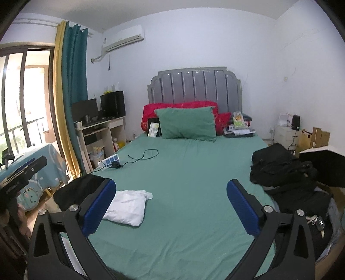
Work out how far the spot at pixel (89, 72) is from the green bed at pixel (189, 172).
My estimate is 2.33 m.
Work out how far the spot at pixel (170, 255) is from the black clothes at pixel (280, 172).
My estimate is 0.57 m.
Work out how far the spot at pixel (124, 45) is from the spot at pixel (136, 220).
My estimate is 2.52 m.
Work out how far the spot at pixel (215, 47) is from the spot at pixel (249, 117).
My estimate is 1.14 m.
